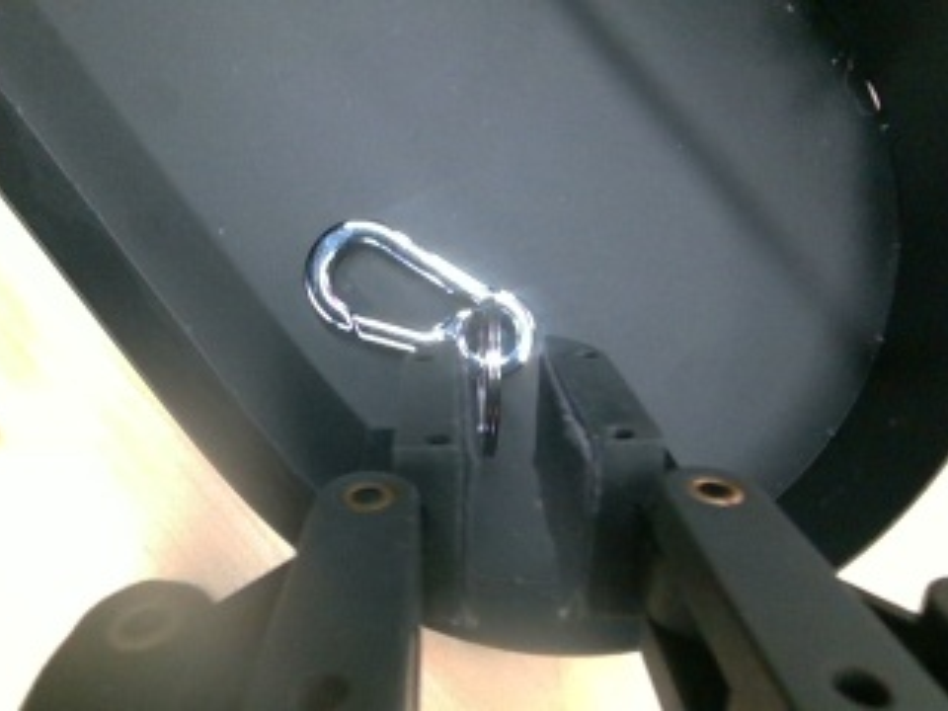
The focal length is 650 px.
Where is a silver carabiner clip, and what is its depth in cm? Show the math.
Position in the image: (351, 235)
Edge pixels: (401, 347), (439, 260)
Size in the image = sqrt((439 - 401)^2 + (347 - 260)^2) = 95 px
Real size: about 2.0 cm
Depth = focal length * real size / size in the image = 650 * 2.0 / 95 = 13.7 cm
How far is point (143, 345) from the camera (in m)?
0.128
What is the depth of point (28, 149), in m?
0.133
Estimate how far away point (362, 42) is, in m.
0.135
